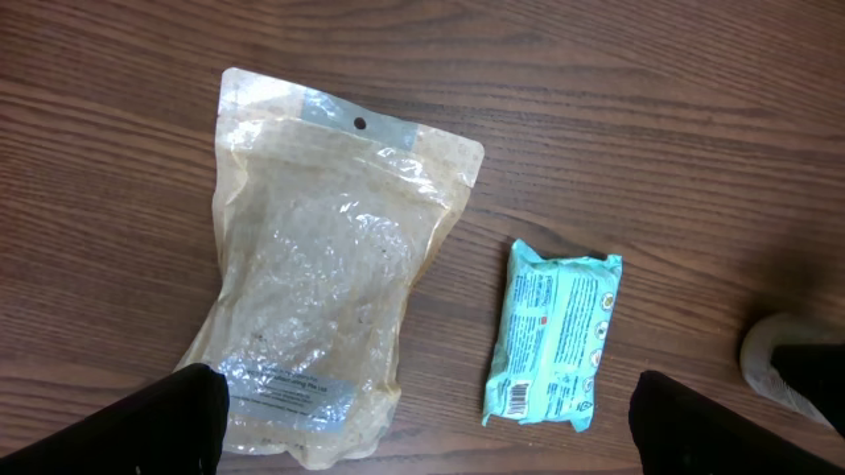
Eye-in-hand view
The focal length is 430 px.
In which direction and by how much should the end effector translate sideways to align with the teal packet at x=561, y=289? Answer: Approximately 8.9 cm right.
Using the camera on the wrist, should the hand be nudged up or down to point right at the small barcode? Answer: Down, toward the small barcode.
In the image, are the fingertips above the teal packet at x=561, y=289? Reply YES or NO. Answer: NO.
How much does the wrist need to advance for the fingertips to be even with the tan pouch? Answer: 16.9 cm or so.
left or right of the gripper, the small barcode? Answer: Right!
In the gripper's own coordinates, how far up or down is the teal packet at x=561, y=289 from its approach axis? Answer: It's 7.8 cm down in the gripper's frame.
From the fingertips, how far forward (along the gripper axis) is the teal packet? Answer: That'd be 16.2 cm.
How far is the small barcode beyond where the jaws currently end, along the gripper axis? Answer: 14.0 cm from the fingertips.
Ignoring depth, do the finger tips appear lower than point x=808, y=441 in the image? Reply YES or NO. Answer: NO.
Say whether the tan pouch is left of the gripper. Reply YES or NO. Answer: YES
